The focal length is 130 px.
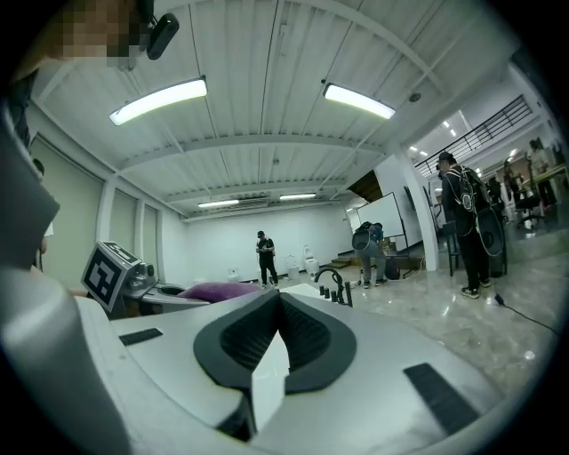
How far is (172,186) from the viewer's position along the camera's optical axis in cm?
246.8

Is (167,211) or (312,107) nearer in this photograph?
(312,107)

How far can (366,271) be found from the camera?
2.062 m

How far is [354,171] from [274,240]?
3183mm

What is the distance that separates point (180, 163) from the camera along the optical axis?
6.345 ft

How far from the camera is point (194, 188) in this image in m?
2.827

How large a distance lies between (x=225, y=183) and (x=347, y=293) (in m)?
3.176

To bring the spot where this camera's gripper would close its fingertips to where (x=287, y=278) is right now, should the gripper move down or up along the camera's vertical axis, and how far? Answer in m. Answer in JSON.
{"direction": "down", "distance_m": 1.589}

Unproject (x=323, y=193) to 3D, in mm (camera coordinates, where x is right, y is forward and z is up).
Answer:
(1404, 4322, 1058)

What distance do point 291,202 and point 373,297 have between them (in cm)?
372.0

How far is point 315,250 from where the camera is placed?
15.035 ft

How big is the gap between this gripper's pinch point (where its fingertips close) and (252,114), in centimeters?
203.0

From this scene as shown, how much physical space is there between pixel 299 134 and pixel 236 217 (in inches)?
126.83

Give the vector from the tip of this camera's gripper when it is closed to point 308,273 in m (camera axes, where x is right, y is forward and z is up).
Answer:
(0.865, 4.006, -1.503)

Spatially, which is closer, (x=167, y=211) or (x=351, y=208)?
(x=167, y=211)

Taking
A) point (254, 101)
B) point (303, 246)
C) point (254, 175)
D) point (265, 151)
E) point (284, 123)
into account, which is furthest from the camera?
point (303, 246)

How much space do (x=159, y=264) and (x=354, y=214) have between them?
665.2 centimetres

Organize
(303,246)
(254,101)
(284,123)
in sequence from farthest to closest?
(303,246), (284,123), (254,101)

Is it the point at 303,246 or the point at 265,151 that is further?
the point at 303,246

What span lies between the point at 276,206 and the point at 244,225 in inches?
48.27

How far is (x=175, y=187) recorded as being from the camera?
2.567 meters

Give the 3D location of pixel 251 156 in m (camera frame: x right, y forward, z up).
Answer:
(-0.557, 2.300, 1.260)

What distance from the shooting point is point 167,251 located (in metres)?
2.816

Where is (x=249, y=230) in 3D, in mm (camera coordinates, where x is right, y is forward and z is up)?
(-1046, 4328, -191)

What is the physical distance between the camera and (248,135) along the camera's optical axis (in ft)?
5.767

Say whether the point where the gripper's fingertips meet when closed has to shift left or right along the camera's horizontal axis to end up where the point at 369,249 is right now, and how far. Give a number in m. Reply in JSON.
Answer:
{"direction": "right", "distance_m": 1.446}

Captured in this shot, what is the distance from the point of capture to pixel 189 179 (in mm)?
2436
